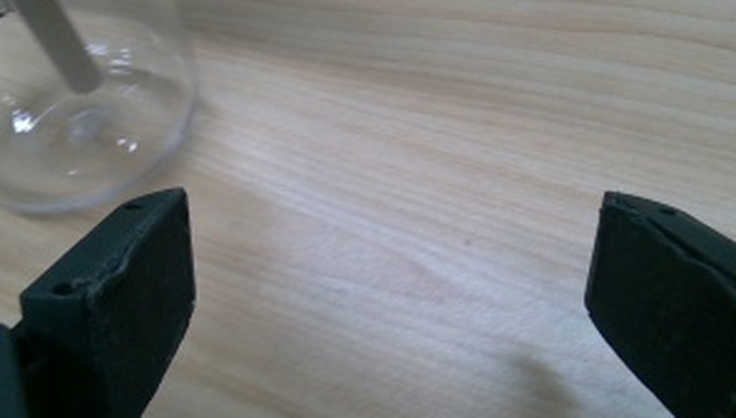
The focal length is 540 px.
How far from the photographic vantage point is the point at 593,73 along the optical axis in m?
0.166

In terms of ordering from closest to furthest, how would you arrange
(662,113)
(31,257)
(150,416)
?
(150,416) → (31,257) → (662,113)

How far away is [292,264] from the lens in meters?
0.132

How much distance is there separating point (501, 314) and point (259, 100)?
0.094 m

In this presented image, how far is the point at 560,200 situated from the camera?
0.141 m

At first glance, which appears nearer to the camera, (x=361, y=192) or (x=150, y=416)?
(x=150, y=416)

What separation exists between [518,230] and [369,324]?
0.044 meters

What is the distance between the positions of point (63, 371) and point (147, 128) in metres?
0.106

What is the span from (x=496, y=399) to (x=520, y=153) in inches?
2.65

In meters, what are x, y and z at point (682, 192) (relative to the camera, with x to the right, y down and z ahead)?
(0.080, -0.004, 0.141)

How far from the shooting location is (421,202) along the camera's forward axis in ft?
0.463

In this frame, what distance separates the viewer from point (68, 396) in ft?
0.205

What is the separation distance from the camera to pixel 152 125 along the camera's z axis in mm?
155

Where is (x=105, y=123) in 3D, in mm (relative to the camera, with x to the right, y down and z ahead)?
(-75, -24, 150)

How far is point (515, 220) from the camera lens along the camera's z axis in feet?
0.452

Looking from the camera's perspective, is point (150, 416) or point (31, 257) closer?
point (150, 416)

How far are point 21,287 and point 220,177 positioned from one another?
0.056 m

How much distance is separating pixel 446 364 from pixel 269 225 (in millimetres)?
55

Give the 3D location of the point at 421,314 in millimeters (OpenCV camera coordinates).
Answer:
(12, 24, 124)

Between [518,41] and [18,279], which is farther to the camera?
[518,41]

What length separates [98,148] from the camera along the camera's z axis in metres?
0.149

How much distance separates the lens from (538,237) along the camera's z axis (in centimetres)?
13.4

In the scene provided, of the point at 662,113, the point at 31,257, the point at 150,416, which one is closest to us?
the point at 150,416
